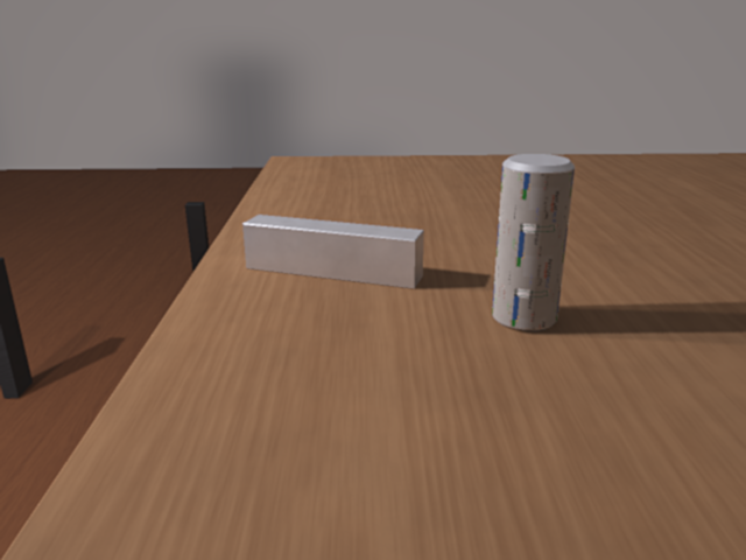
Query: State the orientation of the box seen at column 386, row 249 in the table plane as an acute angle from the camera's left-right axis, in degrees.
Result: Approx. 18°.
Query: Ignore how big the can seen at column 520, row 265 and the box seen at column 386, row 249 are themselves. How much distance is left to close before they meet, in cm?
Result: Approx. 8.4 centimeters.
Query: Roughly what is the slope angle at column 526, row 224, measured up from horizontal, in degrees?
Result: Approx. 90°.
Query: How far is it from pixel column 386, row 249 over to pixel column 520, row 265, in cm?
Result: Approx. 14.2 centimeters.
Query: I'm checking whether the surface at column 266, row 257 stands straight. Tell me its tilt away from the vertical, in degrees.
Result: Approx. 0°.
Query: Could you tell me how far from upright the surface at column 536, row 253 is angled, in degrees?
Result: Approx. 0°.
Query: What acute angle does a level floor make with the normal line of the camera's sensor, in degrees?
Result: Approx. 22°.
